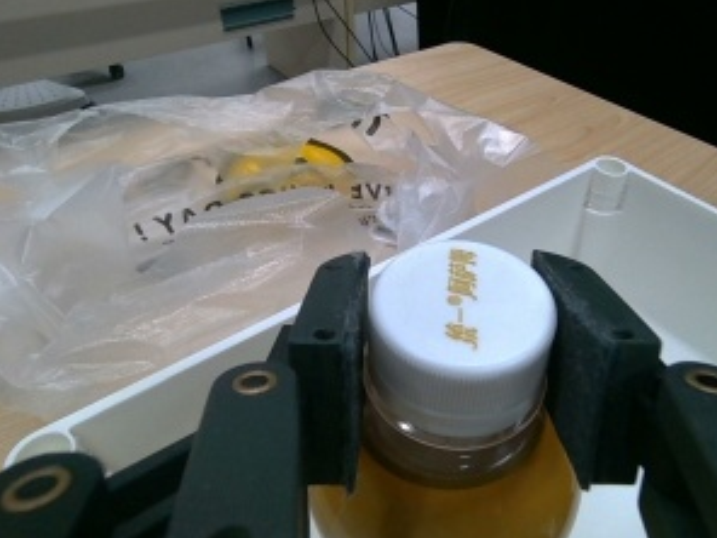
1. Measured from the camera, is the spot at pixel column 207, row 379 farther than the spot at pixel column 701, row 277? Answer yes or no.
No.
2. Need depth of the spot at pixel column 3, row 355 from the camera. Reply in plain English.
18.3 cm.
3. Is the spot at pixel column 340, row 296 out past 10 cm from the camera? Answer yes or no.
No.
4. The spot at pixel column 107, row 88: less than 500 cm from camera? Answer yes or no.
Yes.
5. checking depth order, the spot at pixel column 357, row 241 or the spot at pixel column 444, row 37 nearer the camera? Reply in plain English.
The closer one is the spot at pixel column 357, row 241.
